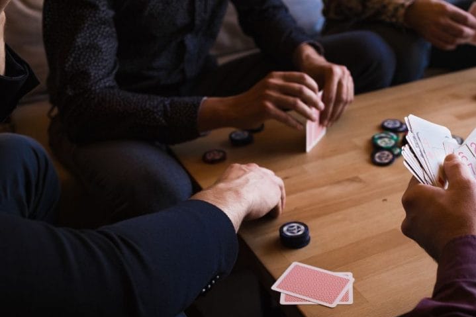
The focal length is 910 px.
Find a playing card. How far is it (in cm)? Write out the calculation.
Pixel: (312, 284)
Opposite edges: (278, 278), (347, 290)
Size in the image = √((347 − 278)² + (290 − 278)²) = 70 px
Physical size ≈ 9.2 cm
Depth = focal length × physical size ÷ size in the image = 910 × 9.2 ÷ 70 = 119.6 cm
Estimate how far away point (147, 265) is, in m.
1.05
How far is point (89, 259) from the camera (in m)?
1.01
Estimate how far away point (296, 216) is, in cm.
133.8
